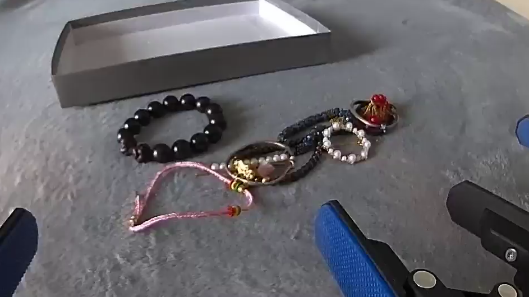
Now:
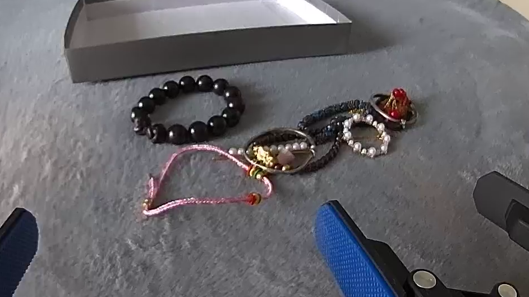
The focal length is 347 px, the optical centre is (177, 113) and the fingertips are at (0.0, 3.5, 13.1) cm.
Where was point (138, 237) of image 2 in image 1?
[126, 252]
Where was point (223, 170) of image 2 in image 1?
[206, 185]
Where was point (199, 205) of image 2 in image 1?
[181, 219]
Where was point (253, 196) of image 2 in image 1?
[232, 208]
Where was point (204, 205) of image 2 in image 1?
[186, 219]
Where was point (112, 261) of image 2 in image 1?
[102, 275]
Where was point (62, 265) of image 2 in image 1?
[56, 280]
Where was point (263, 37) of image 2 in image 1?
[246, 52]
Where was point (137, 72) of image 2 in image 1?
[123, 94]
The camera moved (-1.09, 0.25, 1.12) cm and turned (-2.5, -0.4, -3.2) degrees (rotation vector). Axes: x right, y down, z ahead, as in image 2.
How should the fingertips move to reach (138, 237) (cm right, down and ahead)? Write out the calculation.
Same point in image 1: (126, 252)
Lens distortion: too large to triangulate
Depth by eye ~ 17.9 cm
Right of the camera ~ -2.1 cm
Down from the camera ~ 6.7 cm
Offset = (right, down, depth) - fingertips = (-2.1, 6.7, 17.9) - (0.0, 3.5, 13.1) = (-2.1, 3.2, 4.8) cm
Would the fingertips close on that exact spot? no
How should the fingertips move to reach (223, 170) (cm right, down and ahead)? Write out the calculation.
Same point in image 1: (206, 185)
Lens distortion: small
Corrected for the turn = (206, 185) rotated by (2.5, 0.4, 3.2) degrees = (205, 171)
Disparity in x = 205 - 223 = -18 px
Pixels from centre = 205 - 177 = 28 px
Depth = (focal length * move right - pixels from centre * move ahead) / disparity = (347 * (-1.09) - 28 * 1.12) / (-18) = (-378.23 - 31.36) / (-18) = -409.59 / (-18) = 22.8 cm
Right of the camera = (x - centre x) * depth / focal length = (223 - 177) * 22.8 / 347 = 3.0 cm
Down from the camera = (y - centre y) * depth / focal length = (170 - 113) * 22.8 / 347 = 3.7 cm
Offset = (right, down, depth) - fingertips = (3.0, 3.7, 22.8) - (0.0, 3.5, 13.1) = (3.0, 0.2, 9.7) cm
Would the fingertips close on that exact spot? no
